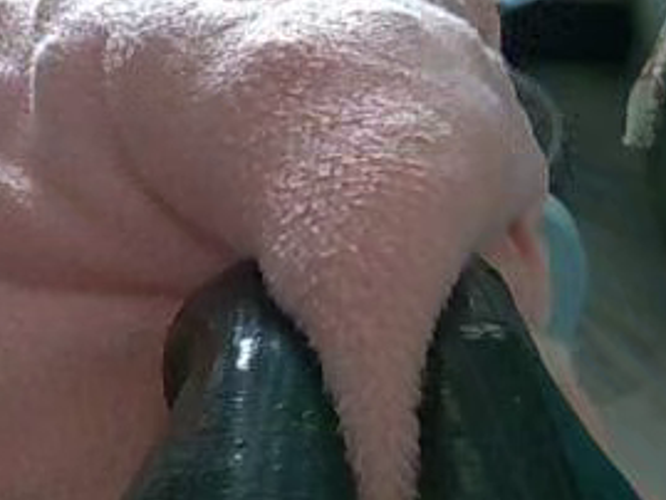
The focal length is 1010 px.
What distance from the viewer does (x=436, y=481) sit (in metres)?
0.06

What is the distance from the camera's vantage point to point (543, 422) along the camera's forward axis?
0.07m

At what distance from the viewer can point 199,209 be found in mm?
95

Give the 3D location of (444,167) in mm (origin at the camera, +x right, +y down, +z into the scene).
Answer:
(9, -7, 80)

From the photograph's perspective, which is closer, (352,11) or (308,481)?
(308,481)

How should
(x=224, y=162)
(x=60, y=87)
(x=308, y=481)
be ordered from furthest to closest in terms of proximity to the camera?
(x=60, y=87)
(x=224, y=162)
(x=308, y=481)

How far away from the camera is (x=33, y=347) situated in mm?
106

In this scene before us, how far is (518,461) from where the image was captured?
64 millimetres

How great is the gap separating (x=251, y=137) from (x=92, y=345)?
0.109 ft

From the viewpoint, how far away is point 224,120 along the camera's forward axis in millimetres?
90

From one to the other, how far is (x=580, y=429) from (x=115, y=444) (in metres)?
0.05

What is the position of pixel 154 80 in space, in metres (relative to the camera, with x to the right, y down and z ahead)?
(-0.018, -0.018, 0.103)

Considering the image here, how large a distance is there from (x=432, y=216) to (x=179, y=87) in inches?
1.37

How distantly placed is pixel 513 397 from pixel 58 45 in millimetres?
78

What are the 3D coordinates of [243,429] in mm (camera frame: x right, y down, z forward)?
(-6, 11, 63)

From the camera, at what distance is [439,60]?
92 mm

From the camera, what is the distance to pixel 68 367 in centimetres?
10.4

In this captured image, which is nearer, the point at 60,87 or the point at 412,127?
the point at 412,127

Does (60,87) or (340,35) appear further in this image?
(60,87)

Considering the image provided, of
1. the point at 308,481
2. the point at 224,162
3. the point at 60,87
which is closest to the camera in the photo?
the point at 308,481

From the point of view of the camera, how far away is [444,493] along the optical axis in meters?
0.06
